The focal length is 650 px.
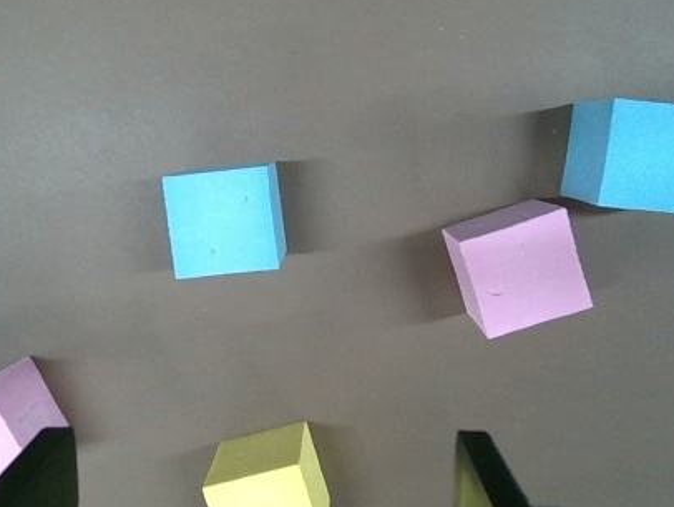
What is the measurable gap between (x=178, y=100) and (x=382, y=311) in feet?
0.630

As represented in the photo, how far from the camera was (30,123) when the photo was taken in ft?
1.339

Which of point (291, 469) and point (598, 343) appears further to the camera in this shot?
point (598, 343)

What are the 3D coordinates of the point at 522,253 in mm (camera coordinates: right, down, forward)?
(103, 0, 366)

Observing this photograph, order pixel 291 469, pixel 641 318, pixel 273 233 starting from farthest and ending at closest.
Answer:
pixel 641 318 → pixel 291 469 → pixel 273 233

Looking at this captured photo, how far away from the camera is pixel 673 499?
18.12 inches

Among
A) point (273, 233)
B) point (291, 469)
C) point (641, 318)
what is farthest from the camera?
point (641, 318)

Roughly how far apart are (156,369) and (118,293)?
0.193ft

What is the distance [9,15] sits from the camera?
0.395m

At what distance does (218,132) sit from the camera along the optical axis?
0.410 m

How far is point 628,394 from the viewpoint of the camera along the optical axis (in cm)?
44.5

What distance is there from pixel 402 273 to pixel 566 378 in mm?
132

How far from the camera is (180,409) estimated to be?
17.58 inches

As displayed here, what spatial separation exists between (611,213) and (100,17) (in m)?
0.351

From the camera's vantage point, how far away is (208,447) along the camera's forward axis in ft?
1.484

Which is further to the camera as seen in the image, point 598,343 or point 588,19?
point 598,343

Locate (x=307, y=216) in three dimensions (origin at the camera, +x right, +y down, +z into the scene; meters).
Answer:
(-0.019, -0.024, 0.421)

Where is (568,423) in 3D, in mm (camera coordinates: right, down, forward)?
(157, 115, 449)

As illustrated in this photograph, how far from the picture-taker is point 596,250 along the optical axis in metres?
0.426

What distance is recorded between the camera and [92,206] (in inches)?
16.49

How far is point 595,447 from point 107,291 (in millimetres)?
349

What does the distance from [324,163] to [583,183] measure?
6.19 inches

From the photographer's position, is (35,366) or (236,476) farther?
(35,366)
